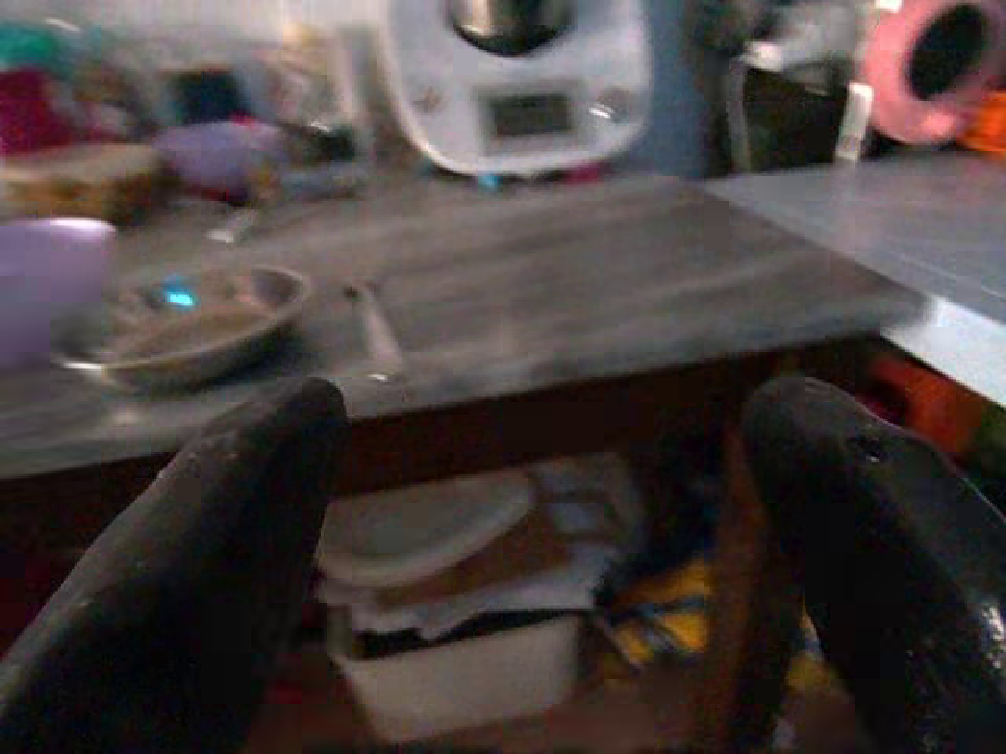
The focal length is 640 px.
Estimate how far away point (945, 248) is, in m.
0.430
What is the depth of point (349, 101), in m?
0.796
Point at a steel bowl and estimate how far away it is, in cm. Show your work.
Pixel: (176, 333)
Endpoints: (54, 350), (297, 317)
Size in the image = sqrt((297 - 54)^2 + (350 - 317)^2) = 245 px
Actual size: about 13.8 cm
Distance = focal length * actual size / size in the image = 640 * 13.8 / 245 = 36.0 cm
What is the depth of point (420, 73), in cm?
65.9
